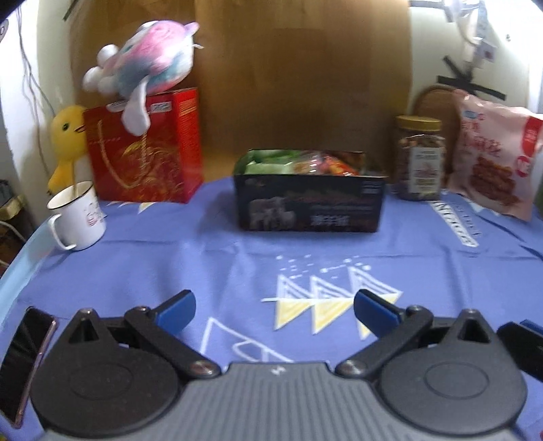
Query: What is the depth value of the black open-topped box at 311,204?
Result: about 332 mm
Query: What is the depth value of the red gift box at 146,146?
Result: about 372 mm
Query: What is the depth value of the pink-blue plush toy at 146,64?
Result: about 274 mm
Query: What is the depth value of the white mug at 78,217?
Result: about 296 mm
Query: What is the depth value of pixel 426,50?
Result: about 352 mm
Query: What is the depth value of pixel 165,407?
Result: about 40 mm
